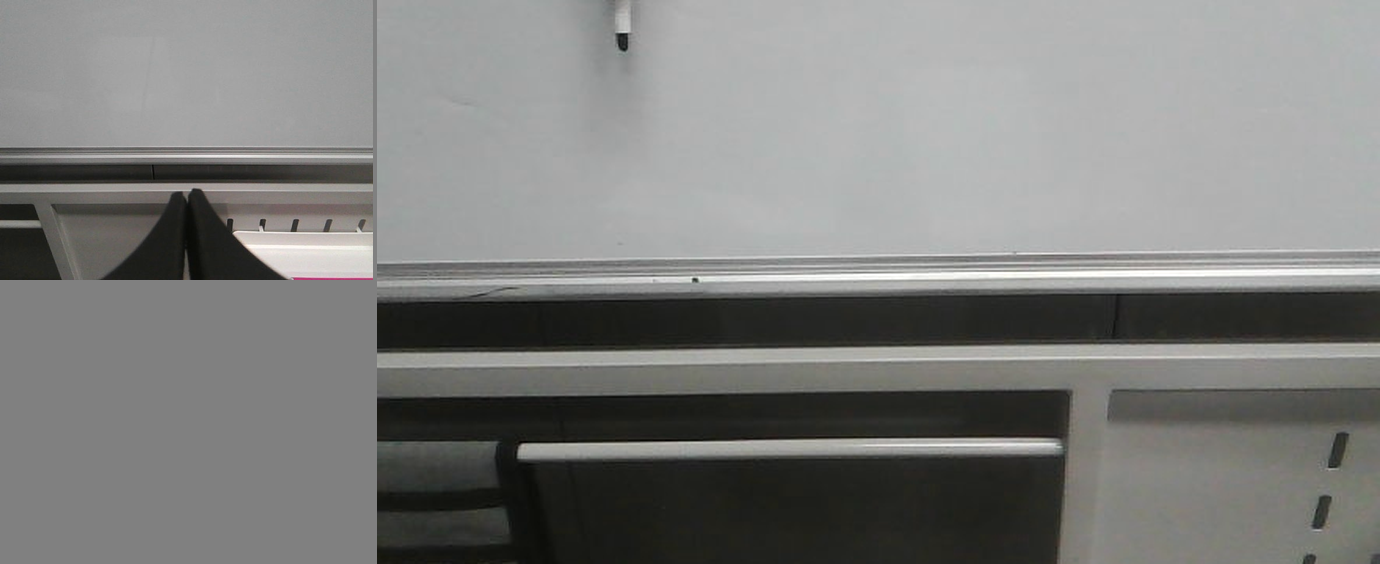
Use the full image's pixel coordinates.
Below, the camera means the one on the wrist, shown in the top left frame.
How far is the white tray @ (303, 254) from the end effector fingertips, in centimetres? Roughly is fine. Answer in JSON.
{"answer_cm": 29}
